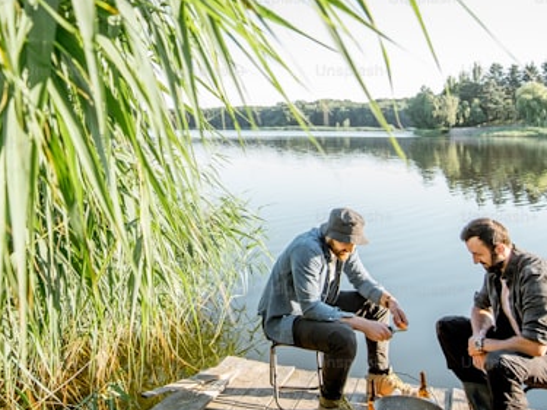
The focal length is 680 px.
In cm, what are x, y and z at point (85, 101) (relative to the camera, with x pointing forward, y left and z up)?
(101, 29, 16)

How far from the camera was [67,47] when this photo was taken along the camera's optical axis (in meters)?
0.92

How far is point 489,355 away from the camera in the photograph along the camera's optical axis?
3.68 meters

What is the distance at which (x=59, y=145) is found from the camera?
3.27ft

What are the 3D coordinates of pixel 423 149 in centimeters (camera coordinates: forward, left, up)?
(4367, -866, 361)

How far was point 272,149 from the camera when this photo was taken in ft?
127

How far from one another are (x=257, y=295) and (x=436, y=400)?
17.1 feet

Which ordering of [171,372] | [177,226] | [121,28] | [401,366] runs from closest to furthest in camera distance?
[121,28] → [177,226] → [171,372] → [401,366]

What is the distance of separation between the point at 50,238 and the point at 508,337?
9.54 ft

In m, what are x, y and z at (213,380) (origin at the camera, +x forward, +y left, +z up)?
(4.31, 0.39, -1.02)

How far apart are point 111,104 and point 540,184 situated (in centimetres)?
2580

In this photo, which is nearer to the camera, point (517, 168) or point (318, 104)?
point (318, 104)

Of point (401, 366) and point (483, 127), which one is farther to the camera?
point (483, 127)

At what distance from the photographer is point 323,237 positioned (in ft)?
13.6

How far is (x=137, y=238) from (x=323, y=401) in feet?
5.96

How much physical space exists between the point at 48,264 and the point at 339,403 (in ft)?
8.02

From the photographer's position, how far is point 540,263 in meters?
3.63

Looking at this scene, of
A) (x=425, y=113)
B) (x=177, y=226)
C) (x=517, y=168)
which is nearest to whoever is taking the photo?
(x=177, y=226)

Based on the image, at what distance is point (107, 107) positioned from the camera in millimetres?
1015

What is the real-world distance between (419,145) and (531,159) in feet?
38.7

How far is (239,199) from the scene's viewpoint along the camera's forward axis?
608 centimetres

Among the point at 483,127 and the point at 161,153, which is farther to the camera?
the point at 483,127

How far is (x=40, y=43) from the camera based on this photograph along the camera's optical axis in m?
0.78
